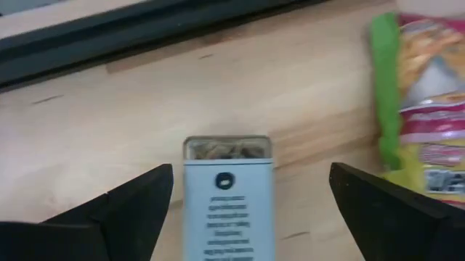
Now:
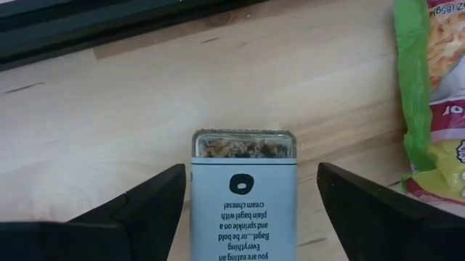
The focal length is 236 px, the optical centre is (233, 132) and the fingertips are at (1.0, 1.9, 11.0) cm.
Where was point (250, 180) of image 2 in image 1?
[232, 177]
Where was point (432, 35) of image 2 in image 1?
[401, 50]
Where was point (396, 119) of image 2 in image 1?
[370, 125]
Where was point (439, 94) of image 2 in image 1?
[406, 103]
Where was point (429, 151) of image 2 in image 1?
[398, 153]
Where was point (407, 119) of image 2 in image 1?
[382, 125]
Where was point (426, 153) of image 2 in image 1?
[396, 154]
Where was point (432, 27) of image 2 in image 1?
[401, 44]
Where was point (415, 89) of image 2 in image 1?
[387, 98]
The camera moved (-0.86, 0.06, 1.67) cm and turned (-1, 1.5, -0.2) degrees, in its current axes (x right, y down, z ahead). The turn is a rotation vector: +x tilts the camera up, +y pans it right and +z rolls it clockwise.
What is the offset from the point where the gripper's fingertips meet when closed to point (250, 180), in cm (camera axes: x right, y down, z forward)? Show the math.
Same point in image 1: (232, 177)
Lens distortion: small
Without the rotation = (232, 177) rotated by (1, -1.5, 0.2) degrees = (226, 173)
Shift in x = 226 − 250 = -24 px
Pixels from centre = 226 − 233 = -7 px
Depth = (focal length × move right − pixels from centre × move ahead) ÷ shift = (236 × (-0.86) − (-7) × 1.67) ÷ (-24) = (-202.96 − (-11.69)) ÷ (-24) = -191.27 ÷ (-24) = 8.0 cm
Right of the camera = (x − centre x) × depth ÷ focal length = (250 − 233) × 8.0 ÷ 236 = 0.6 cm
Down from the camera = (y − centre y) × depth ÷ focal length = (180 − 132) × 8.0 ÷ 236 = 1.6 cm
From the fingertips = (right, down, depth) − fingertips = (0.6, 1.6, 8.0) − (1.0, 1.9, 11.0) = (-0.4, -0.3, -3.0) cm
Between the fingers? maybe
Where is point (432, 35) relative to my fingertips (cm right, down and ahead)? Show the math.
Same point in image 1: (401, 50)
Lens distortion: small
Without the rotation = (401, 50) rotated by (1, -1.5, 0.2) degrees = (393, 47)
Shift in x = 393 − 432 = -39 px
Pixels from centre = 393 − 233 = 160 px
Depth = (focal length × move right − pixels from centre × move ahead) ÷ shift = (236 × (-0.86) − 160 × 1.67) ÷ (-39) = (-202.96 − 267.2) ÷ (-39) = -470.16 ÷ (-39) = 12.1 cm
Right of the camera ≈ 10.3 cm
Down from the camera ≈ -5.1 cm
From the fingertips = (right, down, depth) − fingertips = (10.3, -5.1, 12.1) − (1.0, 1.9, 11.0) = (9.3, -7.0, 1.1) cm
Between the fingers? no
